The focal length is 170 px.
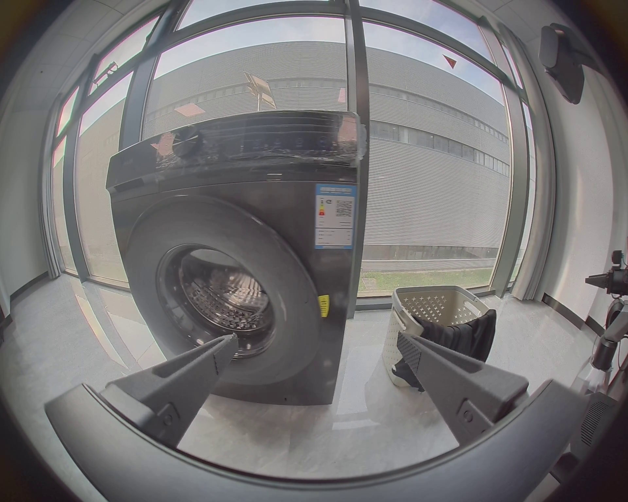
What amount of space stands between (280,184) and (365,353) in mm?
812

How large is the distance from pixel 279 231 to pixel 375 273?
2.989 ft

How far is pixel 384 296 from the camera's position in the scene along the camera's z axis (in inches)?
43.48

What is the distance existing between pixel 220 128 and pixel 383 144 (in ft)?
2.915

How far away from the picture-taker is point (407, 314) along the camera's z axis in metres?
0.483

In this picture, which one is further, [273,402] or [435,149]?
[435,149]

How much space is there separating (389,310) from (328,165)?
1.055 meters

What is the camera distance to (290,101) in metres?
0.728

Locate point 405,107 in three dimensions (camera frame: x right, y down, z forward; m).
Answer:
(0.531, -0.830, 0.724)

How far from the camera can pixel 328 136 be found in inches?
9.10

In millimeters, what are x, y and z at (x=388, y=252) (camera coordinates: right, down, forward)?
(468, 10, 1010)

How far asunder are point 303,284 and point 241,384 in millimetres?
441

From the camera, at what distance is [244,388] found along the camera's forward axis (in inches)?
17.10

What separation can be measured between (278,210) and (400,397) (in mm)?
773

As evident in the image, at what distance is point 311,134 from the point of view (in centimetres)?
23.0

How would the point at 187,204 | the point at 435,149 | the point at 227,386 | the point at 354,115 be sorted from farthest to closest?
the point at 435,149 > the point at 227,386 > the point at 187,204 > the point at 354,115

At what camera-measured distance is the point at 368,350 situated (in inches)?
29.01

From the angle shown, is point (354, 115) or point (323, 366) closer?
point (354, 115)

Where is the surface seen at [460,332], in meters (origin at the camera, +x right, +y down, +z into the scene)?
(0.455, 0.252, 0.390)

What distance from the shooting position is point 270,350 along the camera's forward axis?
36.5 centimetres

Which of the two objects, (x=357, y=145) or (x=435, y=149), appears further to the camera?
(x=435, y=149)

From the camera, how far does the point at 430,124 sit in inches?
29.52

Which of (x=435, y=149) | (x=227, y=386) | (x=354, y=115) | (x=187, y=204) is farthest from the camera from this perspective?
(x=435, y=149)
